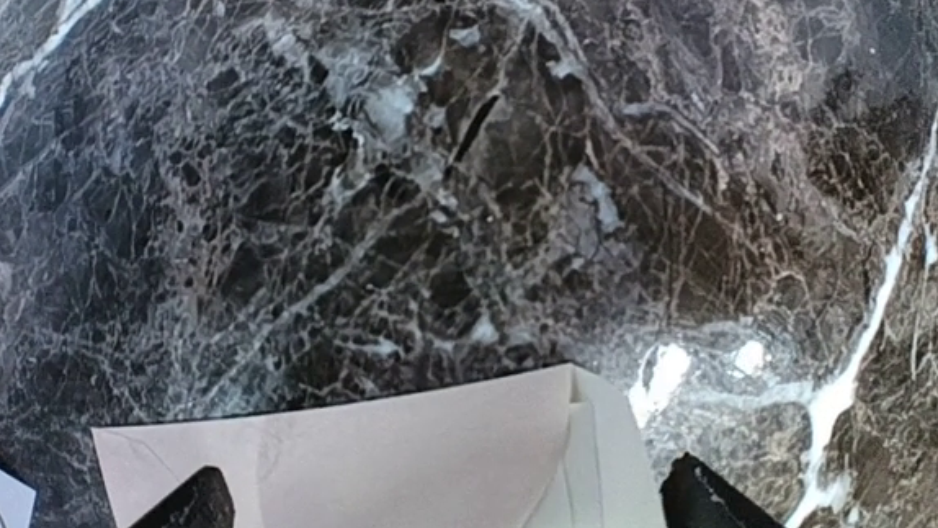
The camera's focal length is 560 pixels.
In image terms, is the envelope at (507, 484) left of the end effector? (Y/N)
=> N
Give me the depth of the envelope at (507, 484). Report lengths in centimeters. A rough figure will do.
=> Estimated at 11 centimeters.
